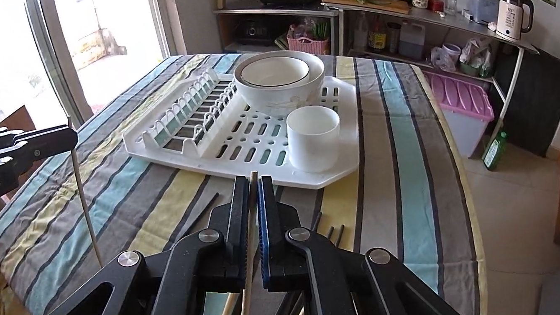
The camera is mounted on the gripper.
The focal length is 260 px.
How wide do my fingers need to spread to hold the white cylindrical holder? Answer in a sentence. It's about 2.5 inches across.
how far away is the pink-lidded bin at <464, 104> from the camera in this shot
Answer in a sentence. The camera is 39.1 inches from the pink-lidded bin at <464, 104>.
